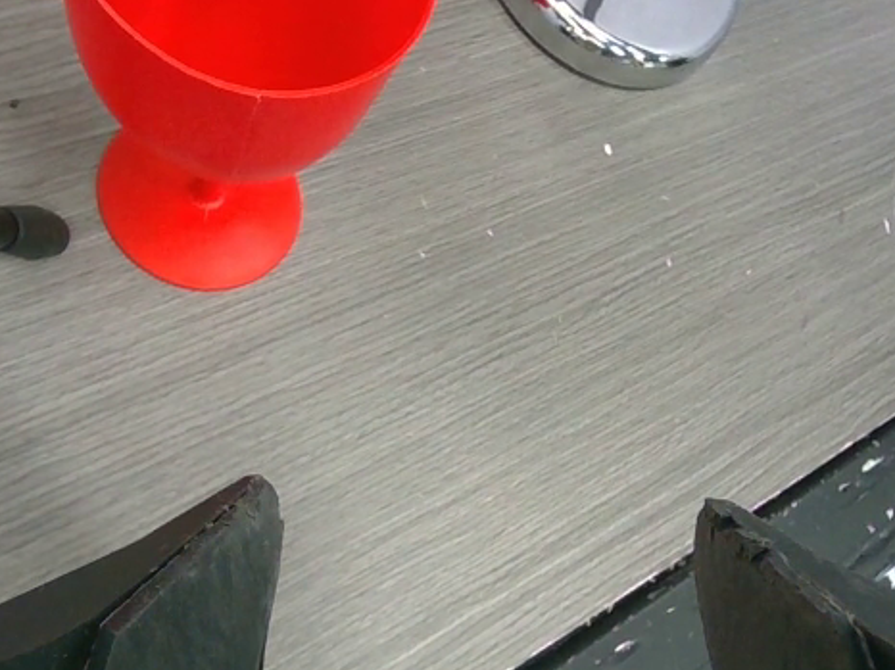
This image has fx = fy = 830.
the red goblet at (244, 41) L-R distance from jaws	7.5 centimeters to the left
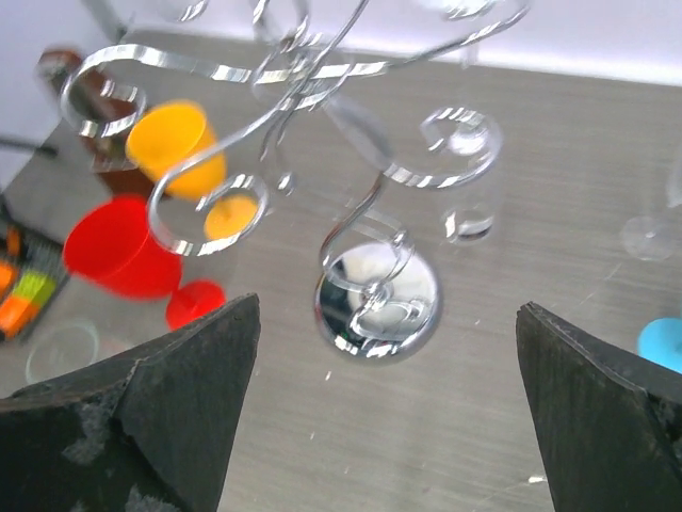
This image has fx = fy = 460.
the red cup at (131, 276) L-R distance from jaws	23.1 centimeters to the left
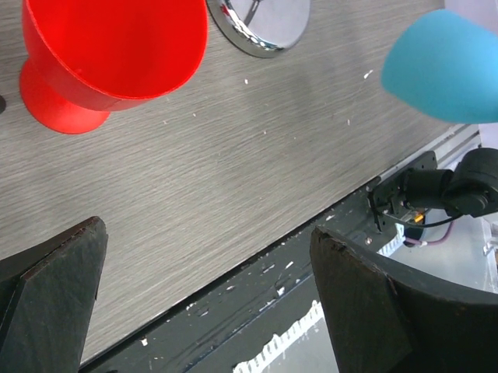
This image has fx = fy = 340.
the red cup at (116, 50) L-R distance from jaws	6.1 centimeters to the left
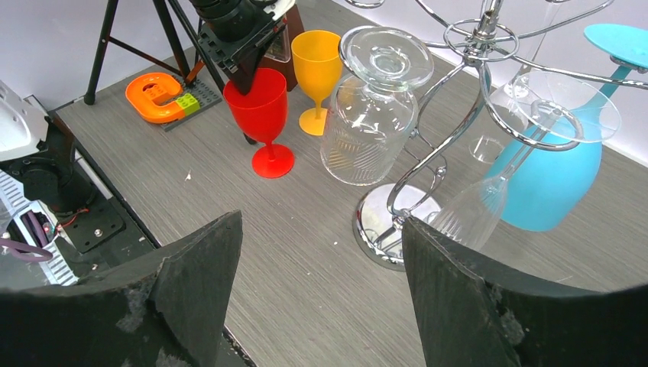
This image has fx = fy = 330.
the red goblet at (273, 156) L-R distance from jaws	9.0 centimeters to the left
